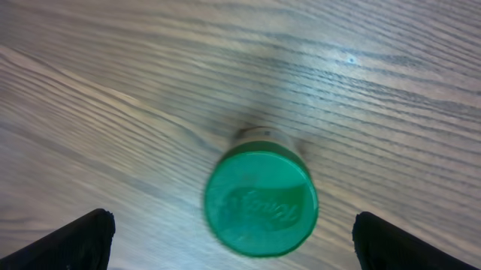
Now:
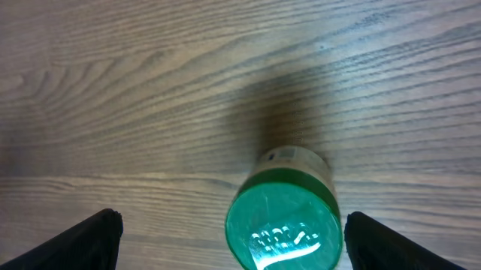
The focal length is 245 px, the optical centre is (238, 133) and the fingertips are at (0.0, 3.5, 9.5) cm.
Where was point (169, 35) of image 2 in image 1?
out of view
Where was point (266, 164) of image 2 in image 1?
[264, 137]
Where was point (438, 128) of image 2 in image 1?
[399, 172]
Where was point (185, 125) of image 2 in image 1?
[186, 63]
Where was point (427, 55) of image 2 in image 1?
[423, 111]
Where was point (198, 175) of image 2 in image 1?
[174, 118]
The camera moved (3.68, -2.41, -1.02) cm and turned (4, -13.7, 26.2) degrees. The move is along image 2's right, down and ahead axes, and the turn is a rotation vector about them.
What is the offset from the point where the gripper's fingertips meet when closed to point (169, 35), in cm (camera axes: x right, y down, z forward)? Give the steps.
Match in image 1: out of view, so can't triangulate
Depth: about 21.9 cm
Right of the camera = (x - centre x) * depth / focal length = (169 - 238) * 21.9 / 245 = -6.2 cm
Down from the camera = (y - centre y) * depth / focal length = (35 - 133) * 21.9 / 245 = -8.8 cm
From the fingertips = (right, down, depth) - fingertips = (-6.2, -8.8, 21.9) - (0.0, 3.5, 9.5) = (-6.2, -12.3, 12.4) cm
Between the fingers? no
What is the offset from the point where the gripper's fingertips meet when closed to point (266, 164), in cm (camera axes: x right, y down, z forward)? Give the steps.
Match in image 1: (264, 137)
Lens distortion: small
Without the rotation = (264, 137) rotated by (-4, 13.7, -26.2) degrees = (327, 128)
Disparity in x = 327 - 266 = 61 px
Pixels from centre = 327 - 238 = 89 px
Depth = (focal length * move right - pixels from centre * move ahead) / disparity = (245 * 3.68 - 89 * (-1.02)) / 61 = (901.6 - (-90.78)) / 61 = 992.38 / 61 = 16.3 cm
Right of the camera = (x - centre x) * depth / focal length = (266 - 238) * 16.3 / 245 = 1.9 cm
Down from the camera = (y - centre y) * depth / focal length = (164 - 133) * 16.3 / 245 = 2.1 cm
From the fingertips = (right, down, depth) - fingertips = (1.9, 2.1, 16.3) - (0.0, 3.5, 9.5) = (1.9, -1.4, 6.8) cm
Between the fingers? no
